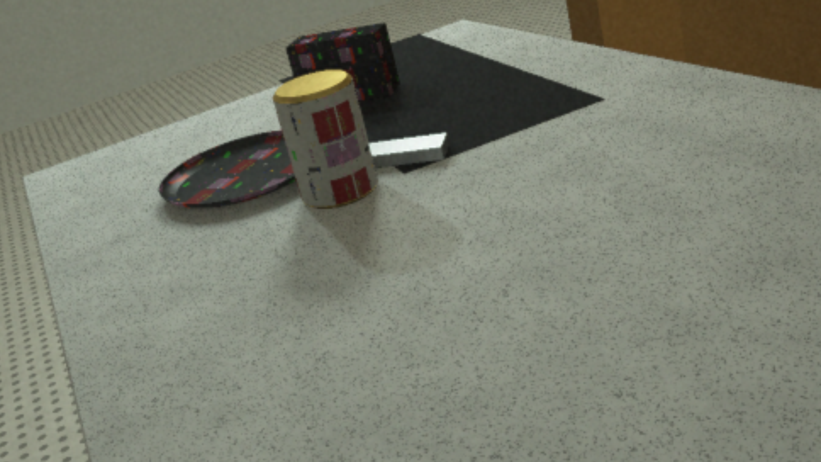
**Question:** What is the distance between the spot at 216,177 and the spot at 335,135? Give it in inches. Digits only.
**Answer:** 8.5

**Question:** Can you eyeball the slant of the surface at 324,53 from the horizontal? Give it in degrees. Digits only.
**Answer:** 90

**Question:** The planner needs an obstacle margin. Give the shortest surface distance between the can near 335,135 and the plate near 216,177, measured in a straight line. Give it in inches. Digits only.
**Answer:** 0.6

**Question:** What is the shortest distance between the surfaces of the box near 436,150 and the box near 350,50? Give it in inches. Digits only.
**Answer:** 7.2

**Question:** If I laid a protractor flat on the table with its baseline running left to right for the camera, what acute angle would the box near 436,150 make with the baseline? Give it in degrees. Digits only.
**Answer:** 12

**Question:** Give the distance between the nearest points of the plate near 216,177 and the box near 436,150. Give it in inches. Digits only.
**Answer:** 1.4

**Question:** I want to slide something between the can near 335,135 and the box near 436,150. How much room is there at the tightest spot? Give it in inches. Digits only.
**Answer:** 0.3

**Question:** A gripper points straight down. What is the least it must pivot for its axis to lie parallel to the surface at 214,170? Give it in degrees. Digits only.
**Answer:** 89

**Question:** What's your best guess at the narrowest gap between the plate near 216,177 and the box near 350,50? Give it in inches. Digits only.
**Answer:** 4.4

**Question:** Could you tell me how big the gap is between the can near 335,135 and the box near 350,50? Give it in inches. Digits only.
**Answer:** 8.8

